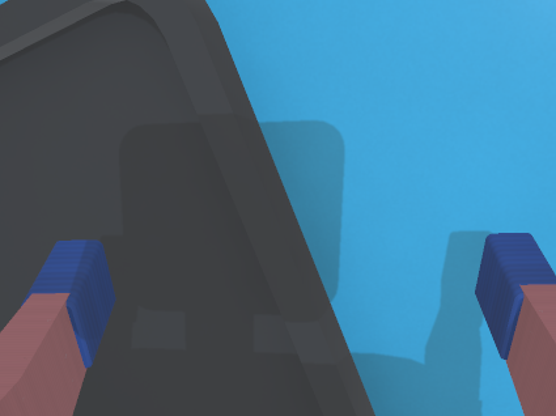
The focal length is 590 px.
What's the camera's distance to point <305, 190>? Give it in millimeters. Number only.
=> 125
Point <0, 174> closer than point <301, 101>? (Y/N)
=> N.
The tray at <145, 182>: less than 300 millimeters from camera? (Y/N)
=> Y.
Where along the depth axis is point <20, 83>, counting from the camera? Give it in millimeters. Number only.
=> 133
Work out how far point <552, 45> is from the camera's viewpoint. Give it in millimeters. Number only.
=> 105
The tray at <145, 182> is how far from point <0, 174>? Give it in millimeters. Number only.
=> 38
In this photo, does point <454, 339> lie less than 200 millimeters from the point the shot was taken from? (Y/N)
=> Y.
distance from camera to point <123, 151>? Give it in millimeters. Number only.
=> 131
